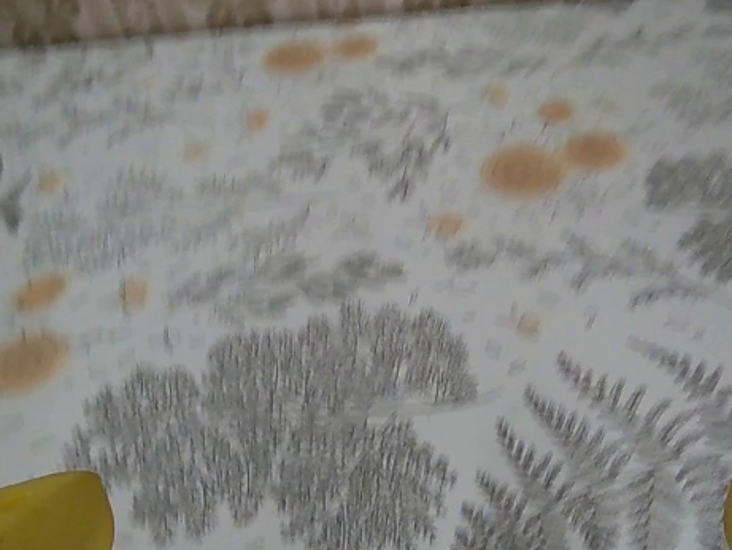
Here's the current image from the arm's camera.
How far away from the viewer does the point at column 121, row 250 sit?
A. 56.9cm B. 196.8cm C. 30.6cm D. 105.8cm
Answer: C.
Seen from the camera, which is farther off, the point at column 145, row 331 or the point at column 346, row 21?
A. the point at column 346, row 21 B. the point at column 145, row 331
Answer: A.
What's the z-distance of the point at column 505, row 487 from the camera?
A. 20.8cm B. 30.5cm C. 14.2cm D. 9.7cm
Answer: A.
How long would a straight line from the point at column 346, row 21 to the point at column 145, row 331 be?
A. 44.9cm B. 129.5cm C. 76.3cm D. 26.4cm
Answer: D.
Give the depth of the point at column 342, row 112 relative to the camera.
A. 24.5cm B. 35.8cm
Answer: B.
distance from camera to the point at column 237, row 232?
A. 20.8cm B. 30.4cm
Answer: B.
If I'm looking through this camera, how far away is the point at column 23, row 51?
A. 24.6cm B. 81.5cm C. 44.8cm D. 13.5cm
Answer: C.
